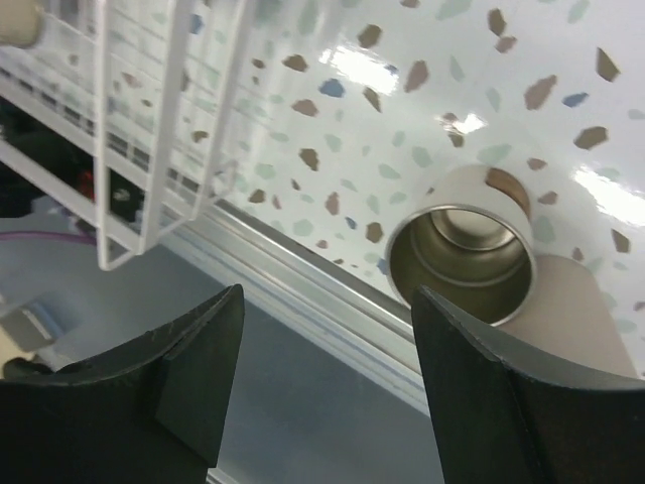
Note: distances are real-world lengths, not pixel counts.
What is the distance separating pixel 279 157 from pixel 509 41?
0.18 meters

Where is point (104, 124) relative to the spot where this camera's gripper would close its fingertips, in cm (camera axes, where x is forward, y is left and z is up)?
(3.7, 10.6, 7.6)

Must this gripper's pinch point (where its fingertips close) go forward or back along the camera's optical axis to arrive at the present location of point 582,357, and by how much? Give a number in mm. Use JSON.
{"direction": "forward", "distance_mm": 27}

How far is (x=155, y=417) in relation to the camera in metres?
0.07

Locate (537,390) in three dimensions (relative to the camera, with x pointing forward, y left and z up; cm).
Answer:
(5.9, -3.1, -2.1)

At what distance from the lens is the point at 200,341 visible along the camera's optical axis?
0.10m

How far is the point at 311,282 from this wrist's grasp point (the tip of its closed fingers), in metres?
0.22

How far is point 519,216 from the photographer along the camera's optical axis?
8.22 inches

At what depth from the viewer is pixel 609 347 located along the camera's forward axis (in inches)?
7.52

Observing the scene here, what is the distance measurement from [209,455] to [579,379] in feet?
0.30

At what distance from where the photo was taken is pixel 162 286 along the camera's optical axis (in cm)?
47.8

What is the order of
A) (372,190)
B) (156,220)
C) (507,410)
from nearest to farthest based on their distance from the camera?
(507,410), (156,220), (372,190)

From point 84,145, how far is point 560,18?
1.341ft

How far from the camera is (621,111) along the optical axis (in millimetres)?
213

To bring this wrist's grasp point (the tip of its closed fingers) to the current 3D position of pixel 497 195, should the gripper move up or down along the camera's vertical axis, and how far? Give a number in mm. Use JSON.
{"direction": "up", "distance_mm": 47}

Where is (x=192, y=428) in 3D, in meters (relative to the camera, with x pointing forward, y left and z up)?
(0.095, 0.033, -0.043)

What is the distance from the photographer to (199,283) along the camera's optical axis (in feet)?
1.46

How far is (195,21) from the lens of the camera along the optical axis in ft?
0.97

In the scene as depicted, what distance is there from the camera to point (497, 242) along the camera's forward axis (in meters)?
0.28

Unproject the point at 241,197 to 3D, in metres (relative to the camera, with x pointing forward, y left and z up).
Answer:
(0.361, 0.081, 0.046)

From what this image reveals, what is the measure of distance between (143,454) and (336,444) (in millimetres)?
454

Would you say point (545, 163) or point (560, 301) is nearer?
point (560, 301)

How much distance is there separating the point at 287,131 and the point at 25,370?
6.017ft

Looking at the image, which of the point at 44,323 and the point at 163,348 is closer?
the point at 163,348

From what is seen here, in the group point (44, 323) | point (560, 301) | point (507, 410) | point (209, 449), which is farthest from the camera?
point (44, 323)

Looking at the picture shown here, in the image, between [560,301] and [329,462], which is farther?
[329,462]

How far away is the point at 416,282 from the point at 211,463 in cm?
17.0
